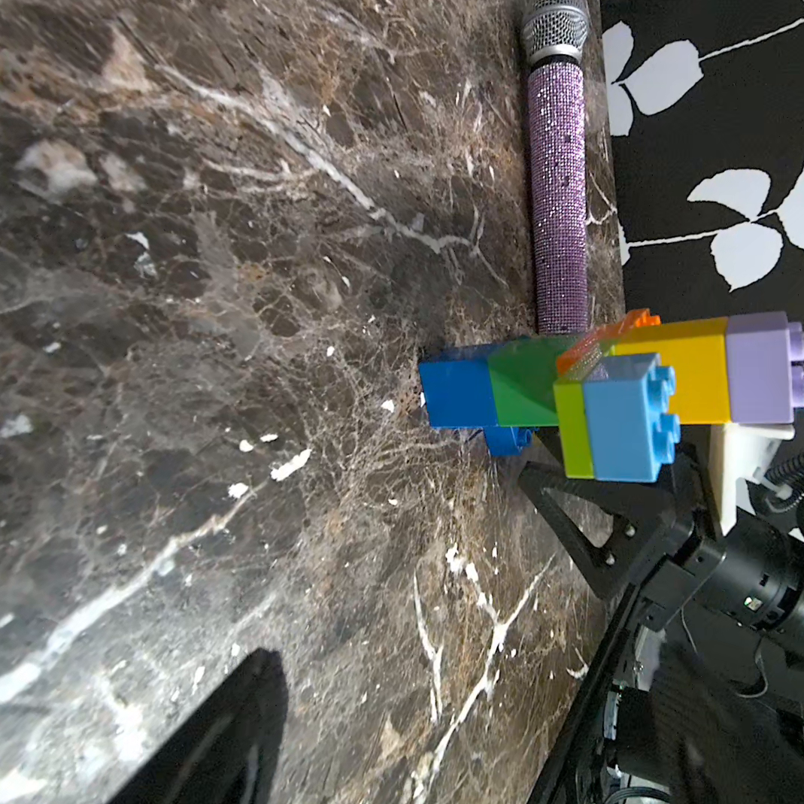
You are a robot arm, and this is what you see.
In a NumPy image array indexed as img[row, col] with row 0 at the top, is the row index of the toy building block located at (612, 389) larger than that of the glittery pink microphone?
yes
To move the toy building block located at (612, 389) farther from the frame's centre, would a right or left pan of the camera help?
left
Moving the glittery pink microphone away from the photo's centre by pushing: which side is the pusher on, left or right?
left
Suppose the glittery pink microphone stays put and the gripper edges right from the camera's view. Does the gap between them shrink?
yes
